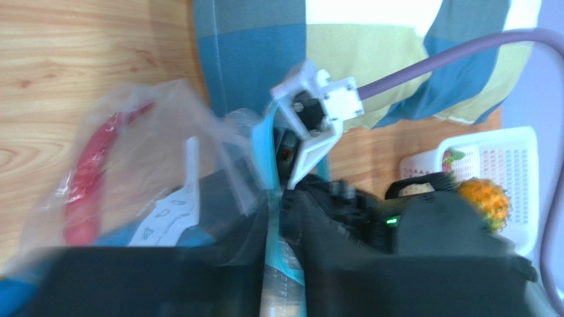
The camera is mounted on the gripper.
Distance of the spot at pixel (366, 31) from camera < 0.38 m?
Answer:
yes
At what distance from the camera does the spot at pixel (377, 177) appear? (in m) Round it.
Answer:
0.51 m
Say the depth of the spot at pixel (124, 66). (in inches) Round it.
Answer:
12 in
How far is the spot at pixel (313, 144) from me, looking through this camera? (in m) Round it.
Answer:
0.17 m
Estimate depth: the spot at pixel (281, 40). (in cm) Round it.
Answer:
26 cm
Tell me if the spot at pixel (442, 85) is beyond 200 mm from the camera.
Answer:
yes
